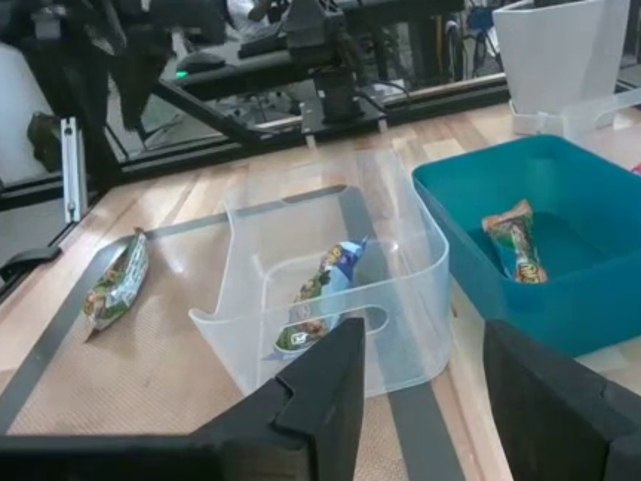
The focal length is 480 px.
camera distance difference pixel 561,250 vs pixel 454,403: 9.8 cm.
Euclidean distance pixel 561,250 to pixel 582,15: 29.0 cm.
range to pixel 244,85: 120.1 cm.
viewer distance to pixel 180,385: 33.7 cm.
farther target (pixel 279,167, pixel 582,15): Pixel 279,167.
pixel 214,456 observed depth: 3.6 cm.
